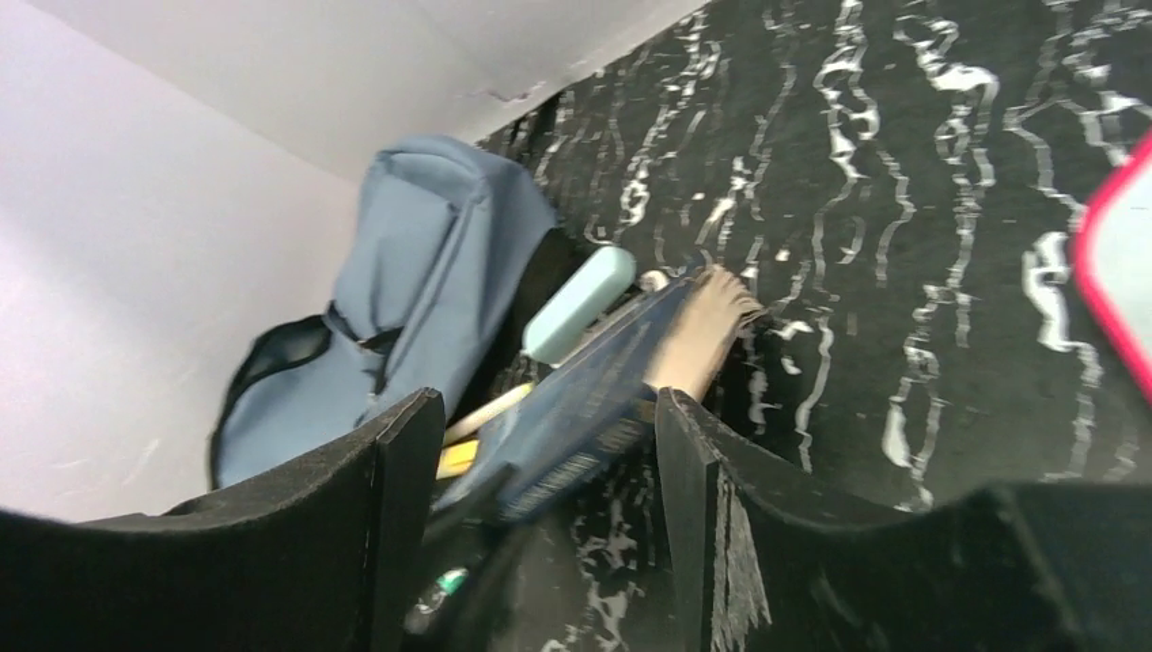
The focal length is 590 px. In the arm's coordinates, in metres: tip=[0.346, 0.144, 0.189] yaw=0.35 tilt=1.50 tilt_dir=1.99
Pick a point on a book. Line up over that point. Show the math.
Book: pixel (582, 420)
Where the gripper would land: (839, 533)
Gap right in the image ~ -0.040 m
Gap up in the image ~ 0.027 m
Image right, in the arm's axes = (cos(yaw), sin(yaw)) = (cos(0.35), sin(0.35)) = (0.939, 0.343)
Image up, in the arm's axes = (-sin(yaw), cos(yaw)) = (-0.343, 0.939)
Move = gap right * image right + gap up * image up = -0.040 * (0.939, 0.343) + 0.027 * (-0.343, 0.939) = (-0.047, 0.012) m
Target = tip + move = (0.346, 0.144) + (-0.047, 0.012) = (0.299, 0.156) m
Distance to move = sqrt((-0.047)**2 + 0.012**2) = 0.049 m
Already lined up (within 0.02 m)? 0.049 >= 0.02, so no
